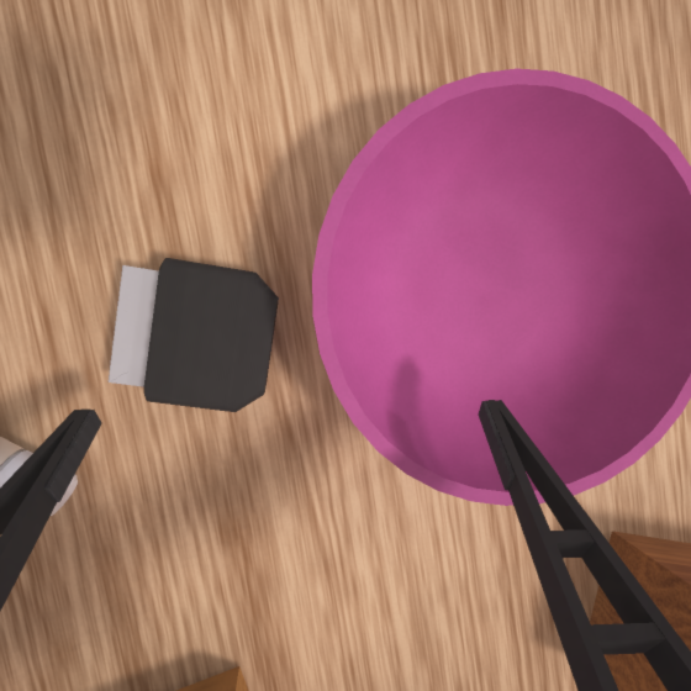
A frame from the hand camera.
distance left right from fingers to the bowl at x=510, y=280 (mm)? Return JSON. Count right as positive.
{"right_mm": 56}
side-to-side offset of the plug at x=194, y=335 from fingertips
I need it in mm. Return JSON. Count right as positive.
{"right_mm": -23}
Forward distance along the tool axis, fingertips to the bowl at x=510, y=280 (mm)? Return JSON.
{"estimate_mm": 35}
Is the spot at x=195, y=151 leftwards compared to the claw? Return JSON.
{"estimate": true}
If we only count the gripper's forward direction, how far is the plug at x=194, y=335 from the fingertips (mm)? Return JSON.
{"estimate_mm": 17}
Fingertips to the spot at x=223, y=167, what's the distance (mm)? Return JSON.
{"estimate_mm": 63}
